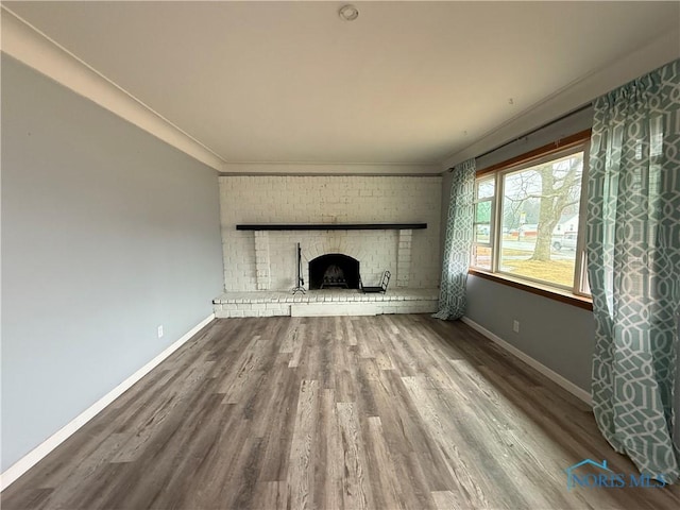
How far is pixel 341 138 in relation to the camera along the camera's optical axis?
2.95 metres

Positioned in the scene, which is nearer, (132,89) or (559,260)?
(132,89)

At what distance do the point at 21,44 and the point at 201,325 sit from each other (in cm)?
292

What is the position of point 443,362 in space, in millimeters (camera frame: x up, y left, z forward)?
(-1058, -1016, 2545)

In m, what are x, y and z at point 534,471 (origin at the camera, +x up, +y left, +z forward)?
(-1.17, -1.05, 1.40)

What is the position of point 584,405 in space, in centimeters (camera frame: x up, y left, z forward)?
(-111, -180, 191)

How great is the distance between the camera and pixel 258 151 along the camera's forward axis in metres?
3.44

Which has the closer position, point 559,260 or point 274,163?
point 559,260

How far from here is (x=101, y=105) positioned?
73.9 inches

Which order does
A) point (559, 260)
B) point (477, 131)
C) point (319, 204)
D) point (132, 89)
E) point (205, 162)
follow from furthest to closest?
point (319, 204)
point (205, 162)
point (477, 131)
point (559, 260)
point (132, 89)

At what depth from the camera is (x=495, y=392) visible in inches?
81.7

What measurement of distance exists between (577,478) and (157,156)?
3903 millimetres

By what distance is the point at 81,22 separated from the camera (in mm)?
1276

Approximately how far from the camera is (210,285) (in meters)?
3.80

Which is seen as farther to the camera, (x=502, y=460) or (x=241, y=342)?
(x=241, y=342)

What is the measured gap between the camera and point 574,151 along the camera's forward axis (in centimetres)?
214

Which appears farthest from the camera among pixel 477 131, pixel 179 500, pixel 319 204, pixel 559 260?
pixel 319 204

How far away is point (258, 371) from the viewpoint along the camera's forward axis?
2412mm

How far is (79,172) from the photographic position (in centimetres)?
172

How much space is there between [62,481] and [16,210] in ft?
4.68

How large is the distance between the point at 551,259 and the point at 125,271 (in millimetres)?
3732

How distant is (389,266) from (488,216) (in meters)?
1.73

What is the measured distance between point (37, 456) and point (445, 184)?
495cm
